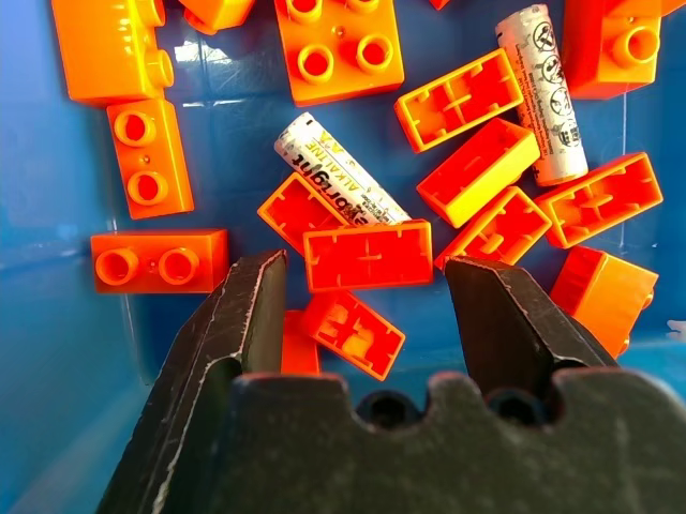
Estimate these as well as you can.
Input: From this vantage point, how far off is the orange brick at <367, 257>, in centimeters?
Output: 11.5 cm.
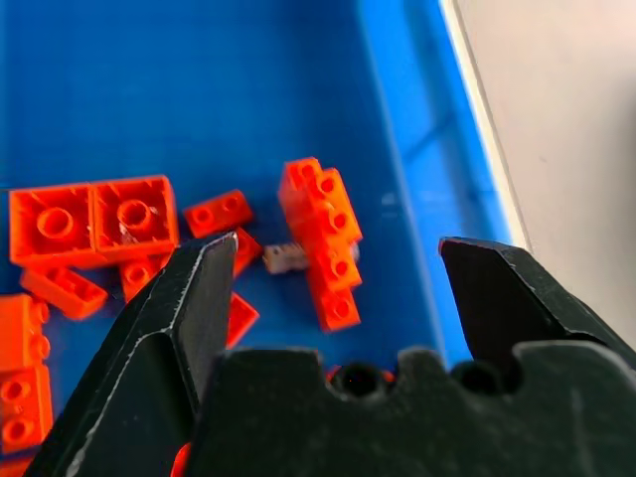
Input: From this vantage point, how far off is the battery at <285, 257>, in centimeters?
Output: 18.1 cm.
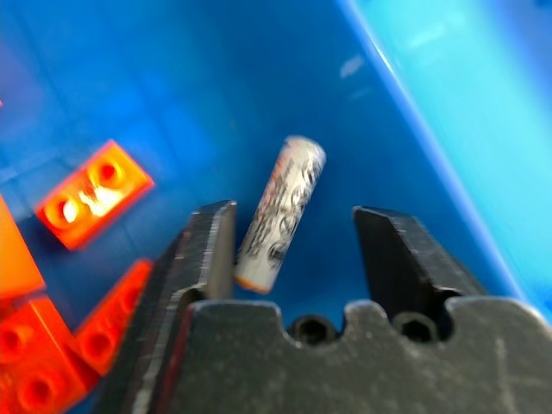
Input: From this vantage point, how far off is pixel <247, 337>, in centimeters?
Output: 5.6 cm.
